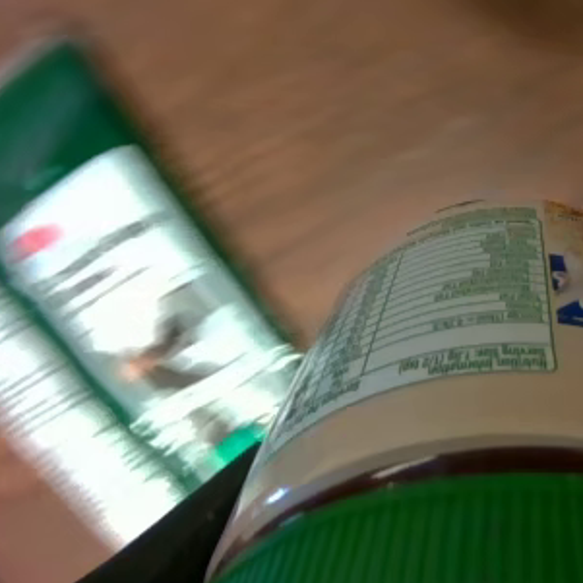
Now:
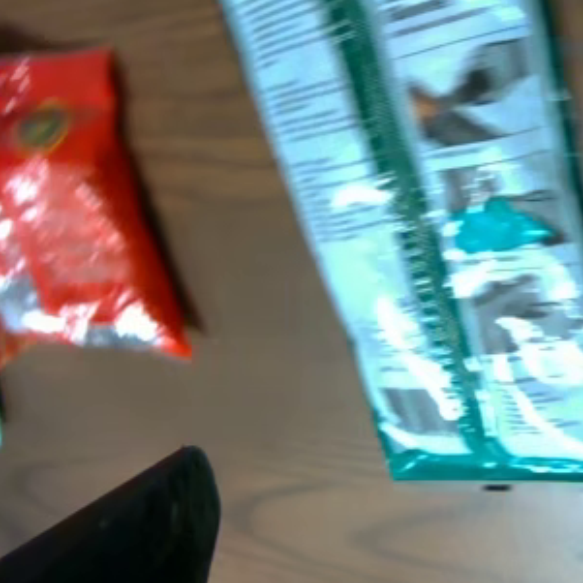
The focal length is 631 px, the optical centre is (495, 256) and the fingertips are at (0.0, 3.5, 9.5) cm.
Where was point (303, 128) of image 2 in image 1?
[30, 420]
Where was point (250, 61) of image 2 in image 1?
out of view
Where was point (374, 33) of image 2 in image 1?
[52, 319]
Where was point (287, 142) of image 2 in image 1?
[23, 436]
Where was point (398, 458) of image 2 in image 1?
out of view
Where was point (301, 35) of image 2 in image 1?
out of view
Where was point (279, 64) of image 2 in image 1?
out of view
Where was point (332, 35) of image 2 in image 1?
[17, 331]
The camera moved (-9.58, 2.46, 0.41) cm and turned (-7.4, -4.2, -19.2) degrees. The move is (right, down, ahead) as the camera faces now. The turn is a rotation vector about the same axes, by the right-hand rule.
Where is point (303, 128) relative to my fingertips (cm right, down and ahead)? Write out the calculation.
In image 1: (30, 420)
Lens distortion: small
Corrected for the turn = (30, 420) rotated by (7.4, 4.2, 19.2) degrees = (88, 187)
Parallax in x = 88 - 303 = -215 px
Pixels from centre = 88 - 495 = -407 px
Depth = (focal length × move right - pixels from centre × move ahead) / parallax = (631 × (-9.58) - (-407) × 0.41) / (-215) = (-6044.98 - (-166.87)) / (-215) = -5878.11 / (-215) = 27.3 cm
Right of the camera = (x - centre x) × depth / focal length = (303 - 495) × 27.3 / 631 = -8.3 cm
Down from the camera = (y - centre y) × depth / focal length = (128 - 256) × 27.3 / 631 = -5.5 cm
Offset = (right, down, depth) - fingertips = (-8.3, -5.5, 27.3) - (0.0, 3.5, 9.5) = (-8.3, -9.0, 17.8) cm
Between the fingers? no
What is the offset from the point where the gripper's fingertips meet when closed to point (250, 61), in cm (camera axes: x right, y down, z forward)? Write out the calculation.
In image 1: out of view, so can't triangulate
Estimated depth ≈ 26.8 cm
Right of the camera ≈ -10.5 cm
Down from the camera ≈ -8.4 cm
Offset = (right, down, depth) - fingertips = (-10.5, -8.4, 26.8) - (0.0, 3.5, 9.5) = (-10.5, -11.9, 17.3) cm
Between the fingers? no
